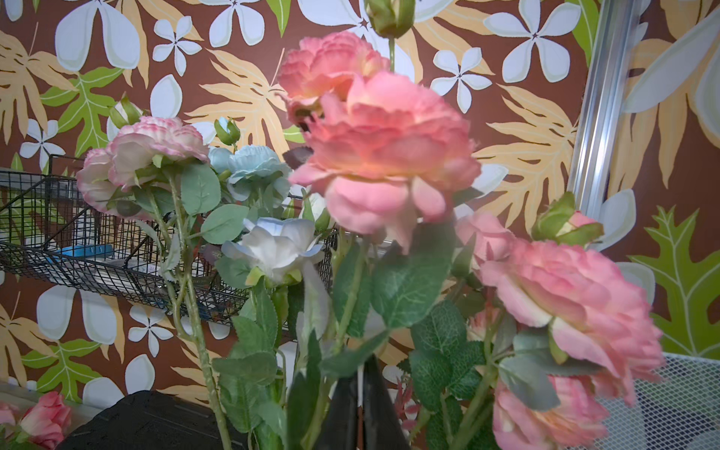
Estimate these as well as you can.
Where in the image can you see any pink flowers?
(385, 156)

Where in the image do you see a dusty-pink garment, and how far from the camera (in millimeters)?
Dusty-pink garment not visible

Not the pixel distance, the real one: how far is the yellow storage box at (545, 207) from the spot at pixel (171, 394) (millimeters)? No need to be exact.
Not in frame

